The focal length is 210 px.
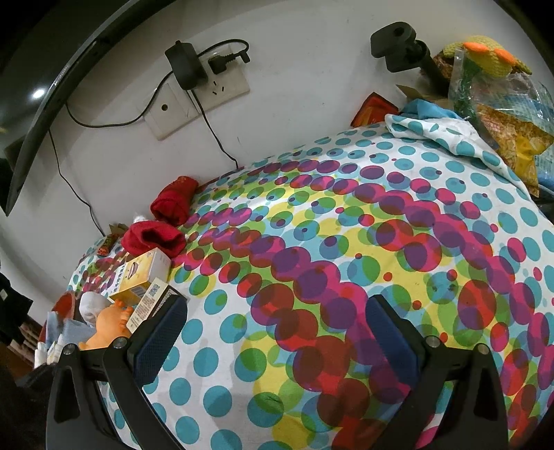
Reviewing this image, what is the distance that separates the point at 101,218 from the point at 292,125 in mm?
461

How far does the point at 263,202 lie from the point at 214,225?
68 mm

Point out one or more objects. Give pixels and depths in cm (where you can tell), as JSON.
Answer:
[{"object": "wall socket", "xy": [204, 87], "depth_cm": 24.2}, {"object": "knitted toy", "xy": [491, 59]}]

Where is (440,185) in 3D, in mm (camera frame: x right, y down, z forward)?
(160, -48, 158)

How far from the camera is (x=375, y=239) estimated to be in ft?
0.51

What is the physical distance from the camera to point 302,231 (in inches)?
7.59

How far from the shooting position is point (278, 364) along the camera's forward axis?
0.389 feet

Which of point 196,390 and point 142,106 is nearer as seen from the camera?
point 196,390

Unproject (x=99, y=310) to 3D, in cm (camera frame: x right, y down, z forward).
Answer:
(-20.2, 8.7, 17.1)

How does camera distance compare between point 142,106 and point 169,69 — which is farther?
point 142,106

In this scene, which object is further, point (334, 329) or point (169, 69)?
point (169, 69)

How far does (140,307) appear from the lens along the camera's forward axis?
163 mm

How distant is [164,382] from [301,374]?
0.12 metres

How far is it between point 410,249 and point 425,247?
12 millimetres

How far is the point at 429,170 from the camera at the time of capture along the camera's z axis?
0.584 feet

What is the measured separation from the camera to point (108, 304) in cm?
19.5

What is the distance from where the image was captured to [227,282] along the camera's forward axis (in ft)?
0.61

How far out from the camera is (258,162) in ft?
1.10
